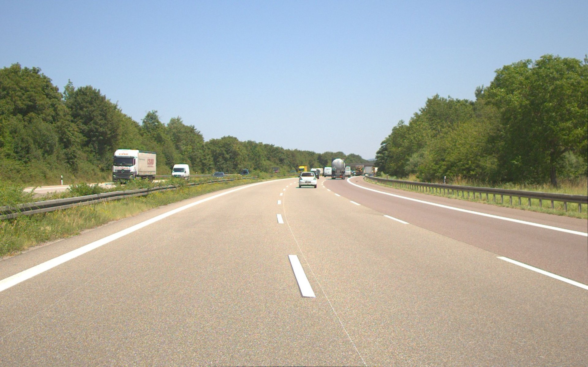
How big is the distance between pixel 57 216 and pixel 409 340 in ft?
61.3

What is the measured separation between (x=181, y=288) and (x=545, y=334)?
518cm

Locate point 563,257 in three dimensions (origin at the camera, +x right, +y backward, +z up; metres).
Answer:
(5.14, -19.89, -1.46)

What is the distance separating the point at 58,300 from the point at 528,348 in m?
5.69

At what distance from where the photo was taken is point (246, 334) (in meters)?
9.96

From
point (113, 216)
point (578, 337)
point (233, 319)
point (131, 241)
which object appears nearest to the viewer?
point (578, 337)

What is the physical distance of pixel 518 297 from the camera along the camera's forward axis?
13.2m

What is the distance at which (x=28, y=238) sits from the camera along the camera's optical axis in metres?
21.0

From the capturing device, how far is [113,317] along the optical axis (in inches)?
433

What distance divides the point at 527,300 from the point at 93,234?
560 inches

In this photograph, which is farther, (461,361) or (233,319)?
(233,319)

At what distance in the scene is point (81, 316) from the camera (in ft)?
36.3

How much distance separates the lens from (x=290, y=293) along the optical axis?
521 inches

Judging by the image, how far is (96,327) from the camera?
404 inches

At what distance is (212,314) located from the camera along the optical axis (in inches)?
443

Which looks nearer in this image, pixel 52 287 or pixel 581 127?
pixel 52 287

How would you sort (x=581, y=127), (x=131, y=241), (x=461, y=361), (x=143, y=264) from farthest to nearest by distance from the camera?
(x=581, y=127) → (x=131, y=241) → (x=143, y=264) → (x=461, y=361)

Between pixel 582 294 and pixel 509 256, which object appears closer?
pixel 582 294

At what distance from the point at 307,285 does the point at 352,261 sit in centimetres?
401

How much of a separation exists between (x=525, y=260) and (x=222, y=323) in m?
9.85

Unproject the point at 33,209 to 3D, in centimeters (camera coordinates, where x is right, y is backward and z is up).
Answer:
(-617, -2504, -72)

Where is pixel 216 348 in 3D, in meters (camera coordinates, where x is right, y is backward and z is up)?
(-0.67, -9.23, -1.47)

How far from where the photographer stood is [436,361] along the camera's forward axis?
862 cm
